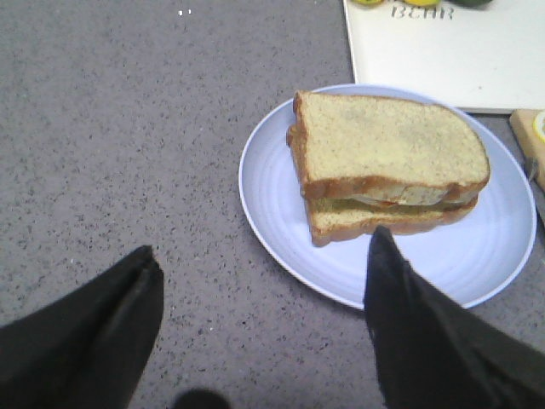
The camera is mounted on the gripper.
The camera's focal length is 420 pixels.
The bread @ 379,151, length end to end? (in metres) 0.151 metres
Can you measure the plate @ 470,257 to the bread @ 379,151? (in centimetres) 10.7 centimetres
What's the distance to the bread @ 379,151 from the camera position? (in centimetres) 30.4 centimetres
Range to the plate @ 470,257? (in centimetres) 31.6 centimetres
